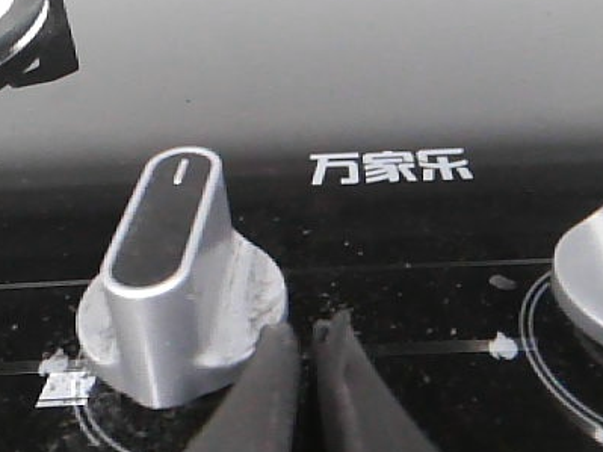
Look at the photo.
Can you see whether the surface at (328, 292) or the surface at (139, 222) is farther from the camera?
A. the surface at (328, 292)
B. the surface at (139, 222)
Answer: A. the surface at (328, 292)
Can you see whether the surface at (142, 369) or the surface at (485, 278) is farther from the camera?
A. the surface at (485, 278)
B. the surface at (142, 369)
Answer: A. the surface at (485, 278)
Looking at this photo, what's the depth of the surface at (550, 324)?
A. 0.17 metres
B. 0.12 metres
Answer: A. 0.17 metres
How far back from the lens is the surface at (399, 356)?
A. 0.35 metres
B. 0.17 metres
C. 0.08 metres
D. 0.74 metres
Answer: B. 0.17 metres
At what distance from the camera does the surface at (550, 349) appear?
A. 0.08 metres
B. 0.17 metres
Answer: B. 0.17 metres
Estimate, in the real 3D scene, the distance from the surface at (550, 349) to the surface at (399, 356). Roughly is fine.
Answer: 0.03 metres
